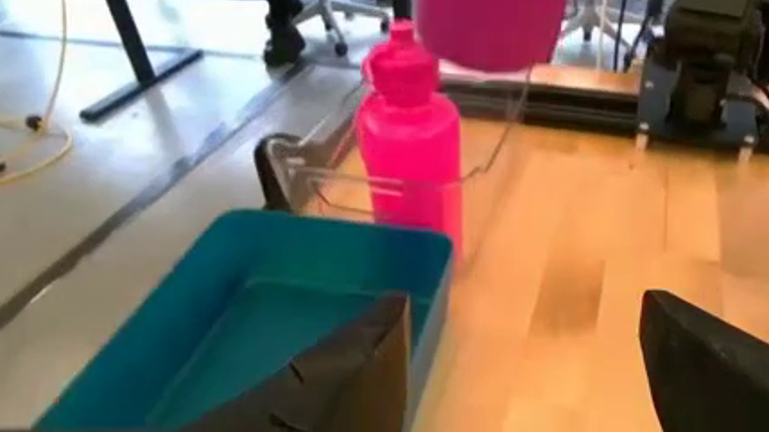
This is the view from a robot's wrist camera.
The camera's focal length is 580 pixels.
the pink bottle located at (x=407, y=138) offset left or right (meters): 0.05 to the left
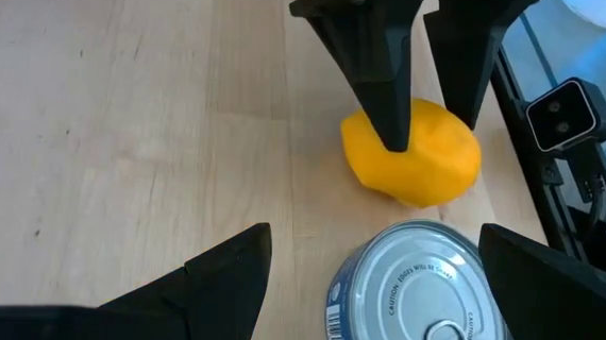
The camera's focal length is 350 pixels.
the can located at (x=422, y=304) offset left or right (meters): 0.03 to the right
